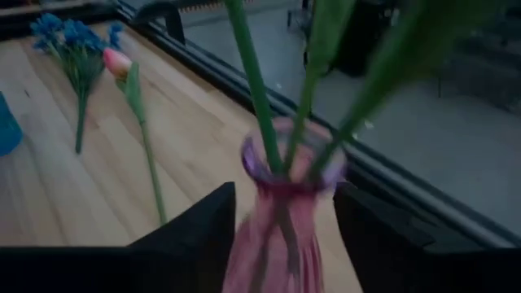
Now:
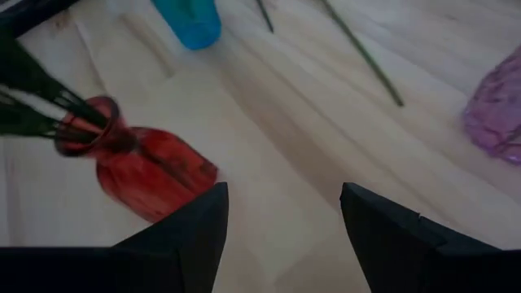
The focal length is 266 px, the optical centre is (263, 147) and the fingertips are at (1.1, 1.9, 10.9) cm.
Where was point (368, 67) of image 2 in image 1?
[158, 219]
